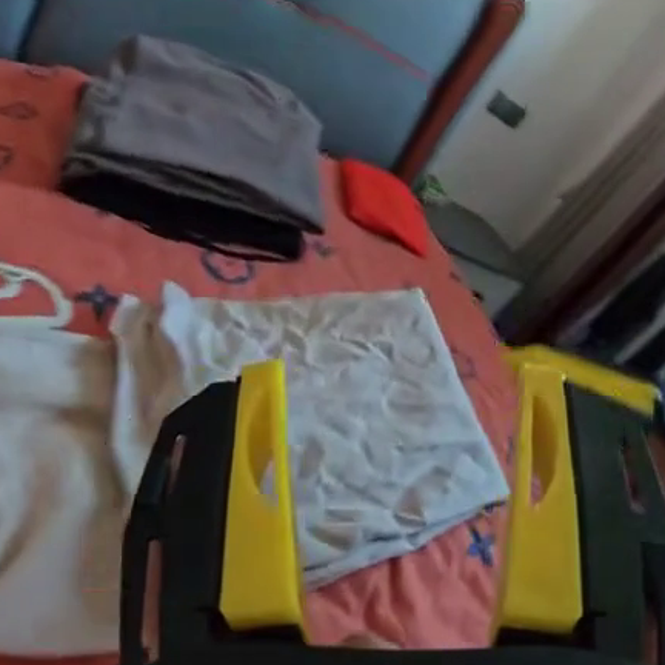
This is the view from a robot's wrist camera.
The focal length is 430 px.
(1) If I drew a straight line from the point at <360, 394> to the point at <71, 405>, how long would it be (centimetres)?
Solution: 23.2
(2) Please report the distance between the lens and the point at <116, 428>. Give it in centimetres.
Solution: 26.9
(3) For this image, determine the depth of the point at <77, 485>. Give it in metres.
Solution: 0.232
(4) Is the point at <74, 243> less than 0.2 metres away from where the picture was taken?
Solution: No
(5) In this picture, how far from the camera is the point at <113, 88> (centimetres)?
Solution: 45.3
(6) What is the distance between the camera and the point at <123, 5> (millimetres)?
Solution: 624
